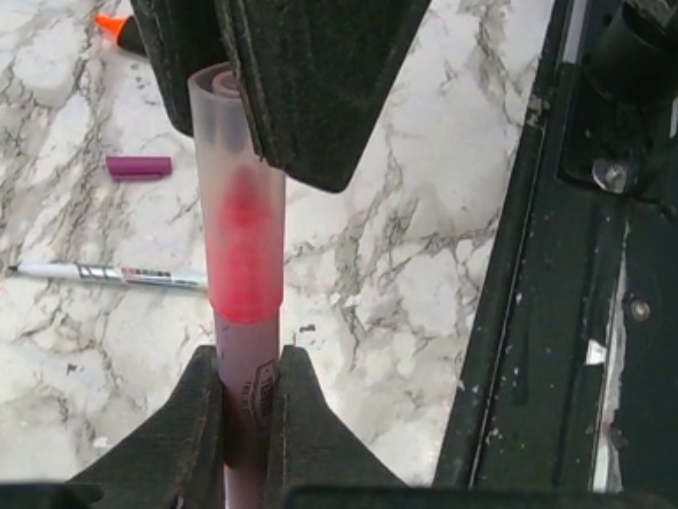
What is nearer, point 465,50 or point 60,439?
point 60,439

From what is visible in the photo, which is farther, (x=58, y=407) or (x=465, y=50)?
(x=465, y=50)

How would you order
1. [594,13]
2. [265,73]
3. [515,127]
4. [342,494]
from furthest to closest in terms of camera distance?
[594,13]
[515,127]
[265,73]
[342,494]

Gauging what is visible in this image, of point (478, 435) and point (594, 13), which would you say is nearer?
point (478, 435)

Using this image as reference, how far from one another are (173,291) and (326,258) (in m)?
0.096

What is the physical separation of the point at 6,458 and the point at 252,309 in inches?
12.17

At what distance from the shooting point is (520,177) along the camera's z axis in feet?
1.575

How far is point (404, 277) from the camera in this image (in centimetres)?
43.2

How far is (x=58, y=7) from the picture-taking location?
0.505 meters

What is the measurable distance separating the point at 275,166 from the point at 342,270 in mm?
341

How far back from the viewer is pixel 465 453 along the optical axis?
1.263 feet

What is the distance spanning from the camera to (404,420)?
1.278ft

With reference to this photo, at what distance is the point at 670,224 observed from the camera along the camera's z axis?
0.472m

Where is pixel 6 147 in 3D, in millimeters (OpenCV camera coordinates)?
(-220, -71, 443)

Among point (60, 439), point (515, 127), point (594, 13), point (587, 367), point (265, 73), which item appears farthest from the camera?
point (594, 13)

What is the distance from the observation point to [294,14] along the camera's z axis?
2.99 inches

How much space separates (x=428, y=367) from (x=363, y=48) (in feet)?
1.101

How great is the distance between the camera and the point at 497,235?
1.496ft

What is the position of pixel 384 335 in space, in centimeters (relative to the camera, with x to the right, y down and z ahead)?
(2.7, 4.8, 41.3)

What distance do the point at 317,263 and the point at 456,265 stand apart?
8.8 cm

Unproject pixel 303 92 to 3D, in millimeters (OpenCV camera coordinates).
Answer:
(-4, -19, 82)

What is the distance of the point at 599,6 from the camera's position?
56.2cm
